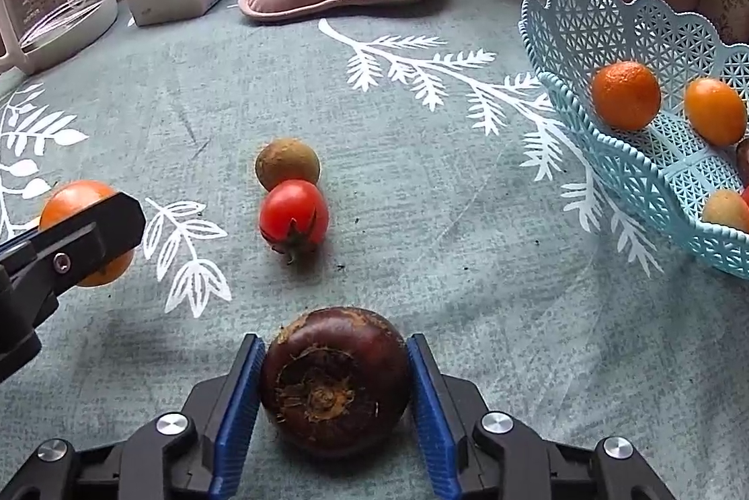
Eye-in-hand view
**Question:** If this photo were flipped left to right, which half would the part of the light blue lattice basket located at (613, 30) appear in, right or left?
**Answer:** left

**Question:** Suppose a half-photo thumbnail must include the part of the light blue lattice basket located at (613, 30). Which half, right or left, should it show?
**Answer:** right

